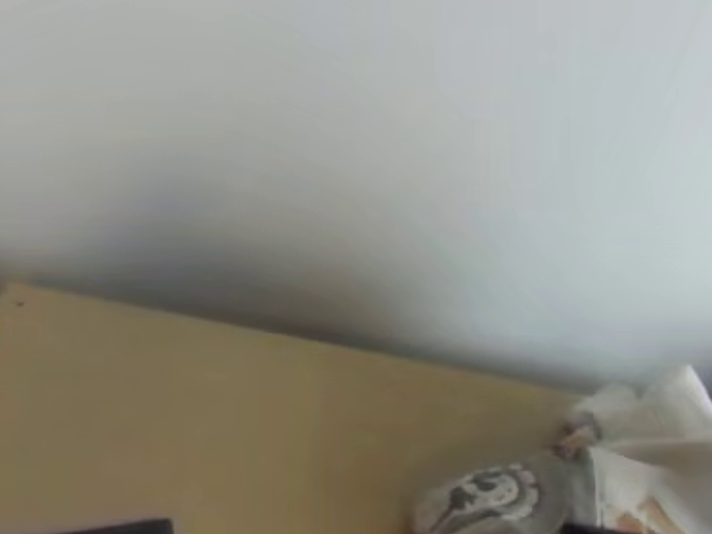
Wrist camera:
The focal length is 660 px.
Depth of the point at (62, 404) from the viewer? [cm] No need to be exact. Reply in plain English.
In this image, the depth of the point at (62, 404) is roughly 46 cm.
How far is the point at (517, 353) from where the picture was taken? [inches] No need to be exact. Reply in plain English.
Along the camera's viewing axis, the point at (517, 353) is 28 in out.
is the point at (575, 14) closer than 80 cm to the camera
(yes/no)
yes
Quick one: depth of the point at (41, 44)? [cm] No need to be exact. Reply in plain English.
Looking through the camera, the point at (41, 44) is about 54 cm away.
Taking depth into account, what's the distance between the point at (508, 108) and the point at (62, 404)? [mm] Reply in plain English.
The straight-line distance between the point at (508, 108) and the point at (62, 404) is 447 mm.
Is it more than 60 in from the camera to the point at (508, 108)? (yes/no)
no
